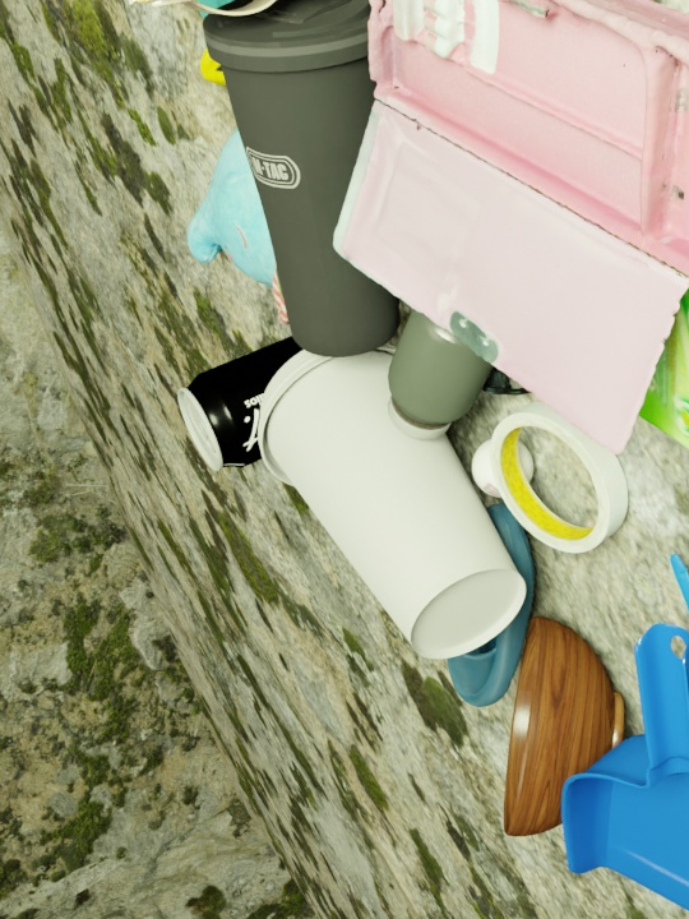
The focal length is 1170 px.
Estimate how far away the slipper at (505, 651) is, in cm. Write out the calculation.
Opposite edges: (516, 520), (469, 704)
Real span across the line of sight: about 14.0 cm
Span in pixels = sqrt((516 - 469)^2 + (704 - 520)^2) = 190 px
Depth = focal length * real span / span in pixels = 1170 * 14.0 / 190 = 86.2 cm
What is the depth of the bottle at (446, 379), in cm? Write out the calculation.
Opposite edges: (395, 346), (476, 400)
Real span across the line of sight: about 6.1 cm
Span in pixels = sqrt((476 - 395)^2 + (400 - 346)^2) = 97 px
Depth = focal length * real span / span in pixels = 1170 * 6.1 / 97 = 73.6 cm
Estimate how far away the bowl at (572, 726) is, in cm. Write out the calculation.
Opposite edges: (552, 619), (525, 835)
Real span across the line of sight: about 14.9 cm
Span in pixels = sqrt((552 - 525)^2 + (835 - 619)^2) = 218 px
Depth = focal length * real span / span in pixels = 1170 * 14.9 / 218 = 80.0 cm
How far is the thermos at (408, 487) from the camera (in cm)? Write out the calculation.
Opposite edges: (291, 356), (483, 646)
Real span across the line of sight: about 23.6 cm
Span in pixels = sqrt((483 - 291)^2 + (646 - 356)^2) = 348 px
Depth = focal length * real span / span in pixels = 1170 * 23.6 / 348 = 79.3 cm
